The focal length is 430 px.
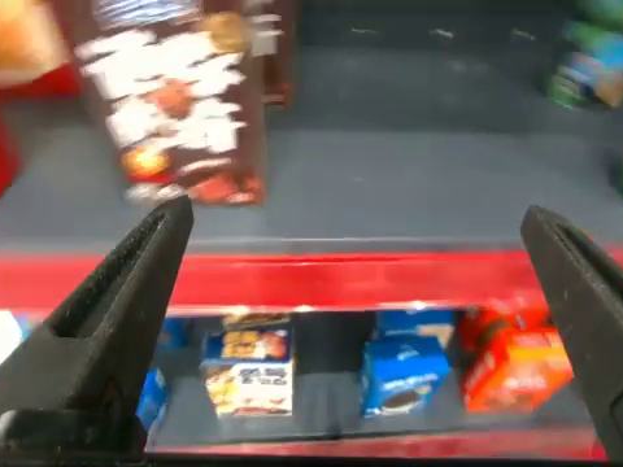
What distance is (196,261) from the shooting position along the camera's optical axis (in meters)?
0.273

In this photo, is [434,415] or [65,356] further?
[434,415]

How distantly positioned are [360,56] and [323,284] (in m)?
0.283

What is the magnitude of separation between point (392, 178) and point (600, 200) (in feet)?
0.532

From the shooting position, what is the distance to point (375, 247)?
28.2 centimetres

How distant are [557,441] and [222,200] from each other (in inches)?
25.32

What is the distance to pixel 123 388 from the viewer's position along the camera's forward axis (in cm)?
8.5

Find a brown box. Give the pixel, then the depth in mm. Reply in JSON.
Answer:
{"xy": [173, 110], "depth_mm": 245}

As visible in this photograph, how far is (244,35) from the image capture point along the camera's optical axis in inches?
8.44

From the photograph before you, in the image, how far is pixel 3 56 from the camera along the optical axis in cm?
35.8

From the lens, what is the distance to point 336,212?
300 mm

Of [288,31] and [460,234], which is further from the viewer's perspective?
[288,31]

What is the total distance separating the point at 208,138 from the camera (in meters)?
0.260

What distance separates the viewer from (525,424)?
0.615m

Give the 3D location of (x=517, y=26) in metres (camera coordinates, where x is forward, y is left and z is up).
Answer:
(0.436, -0.216, 0.217)

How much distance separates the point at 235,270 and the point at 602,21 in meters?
0.378

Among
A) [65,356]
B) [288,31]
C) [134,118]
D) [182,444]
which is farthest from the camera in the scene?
[182,444]

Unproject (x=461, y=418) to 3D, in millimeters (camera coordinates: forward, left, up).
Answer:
(622, -226, -278)
